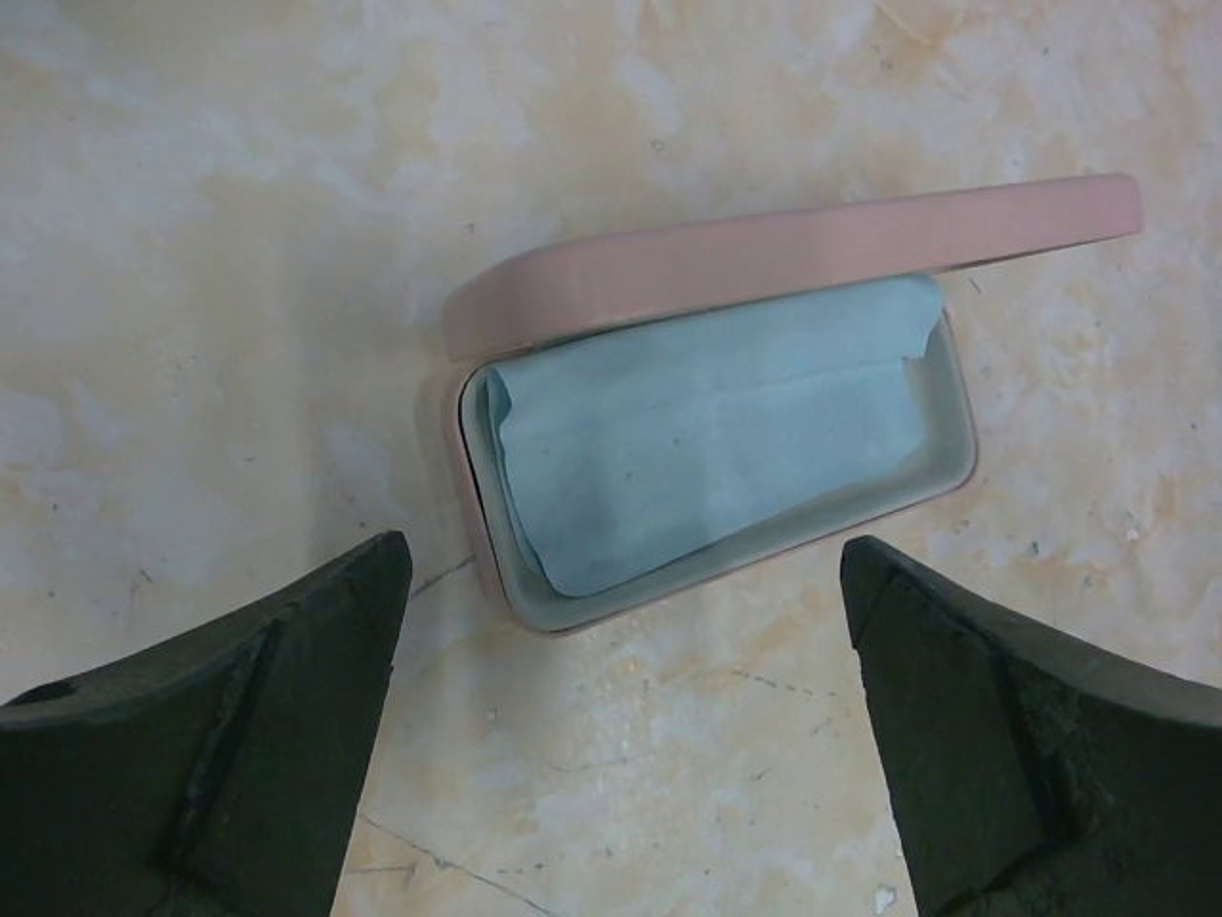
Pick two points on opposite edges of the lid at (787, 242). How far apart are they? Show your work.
Actual span ≈ 1.4 cm
Edges: (782, 212), (797, 291)
Span in pixels = √((797 − 782)² + (291 − 212)²) = 80 px
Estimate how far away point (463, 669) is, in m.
0.183
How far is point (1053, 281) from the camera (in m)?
0.282
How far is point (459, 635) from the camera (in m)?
0.184
